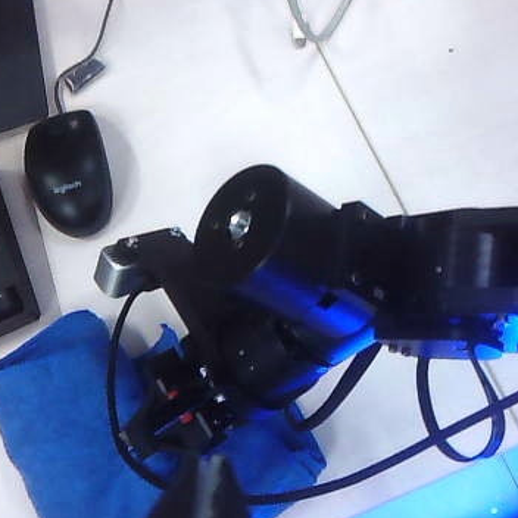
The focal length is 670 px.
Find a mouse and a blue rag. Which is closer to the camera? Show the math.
Mouse: at (65, 155), depth ≈ 51.2 cm
Blue rag: at (46, 395), depth ≈ 44.3 cm
Compare the depths: 44.3 < 51.2
Closer: blue rag
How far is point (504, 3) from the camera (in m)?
0.57
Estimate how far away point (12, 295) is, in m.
0.47
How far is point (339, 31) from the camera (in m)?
0.58
